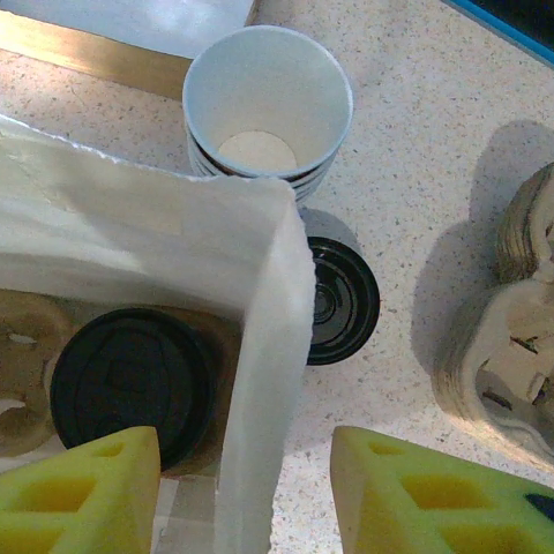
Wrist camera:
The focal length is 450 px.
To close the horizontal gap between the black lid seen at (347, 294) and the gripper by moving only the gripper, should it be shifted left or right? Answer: Right
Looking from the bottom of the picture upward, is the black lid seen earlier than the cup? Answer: Yes
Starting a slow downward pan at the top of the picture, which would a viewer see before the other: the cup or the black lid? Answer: The cup
